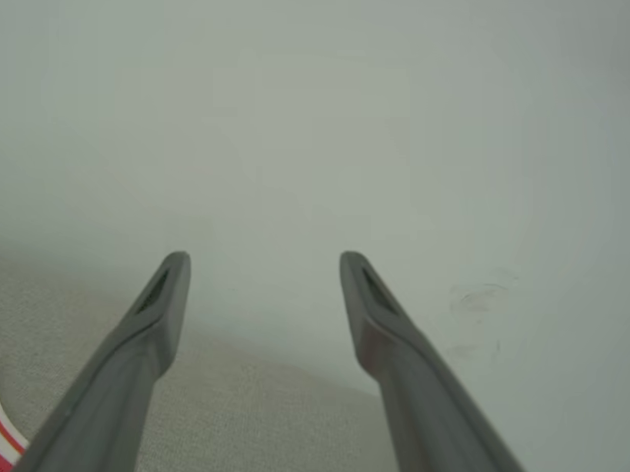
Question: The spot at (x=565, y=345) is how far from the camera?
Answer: Somewhere near 638 millimetres.

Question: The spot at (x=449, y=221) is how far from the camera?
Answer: Somewhere near 570 millimetres.

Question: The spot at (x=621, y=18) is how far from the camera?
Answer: Somewhere near 498 millimetres.

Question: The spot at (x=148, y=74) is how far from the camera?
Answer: Somewhere near 494 millimetres.

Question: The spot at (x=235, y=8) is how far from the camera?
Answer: Somewhere near 476 millimetres.

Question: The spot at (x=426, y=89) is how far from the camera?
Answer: Somewhere near 516 millimetres.

